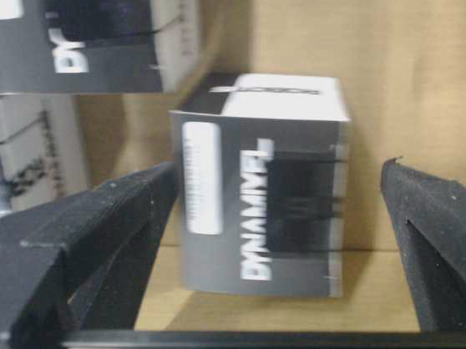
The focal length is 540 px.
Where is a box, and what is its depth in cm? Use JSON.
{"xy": [263, 186], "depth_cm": 16.0}
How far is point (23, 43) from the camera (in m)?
0.14
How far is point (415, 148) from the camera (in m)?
0.20
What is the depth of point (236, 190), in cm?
16.2
